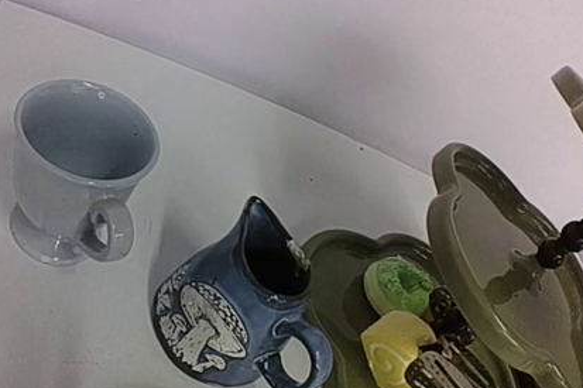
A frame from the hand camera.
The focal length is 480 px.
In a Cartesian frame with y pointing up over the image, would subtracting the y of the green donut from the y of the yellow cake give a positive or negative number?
negative
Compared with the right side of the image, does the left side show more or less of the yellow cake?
less
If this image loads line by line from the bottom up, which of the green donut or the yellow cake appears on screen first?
the yellow cake
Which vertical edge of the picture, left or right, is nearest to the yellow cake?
right
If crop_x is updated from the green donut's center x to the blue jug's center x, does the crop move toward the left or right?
left
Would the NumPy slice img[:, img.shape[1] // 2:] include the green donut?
yes
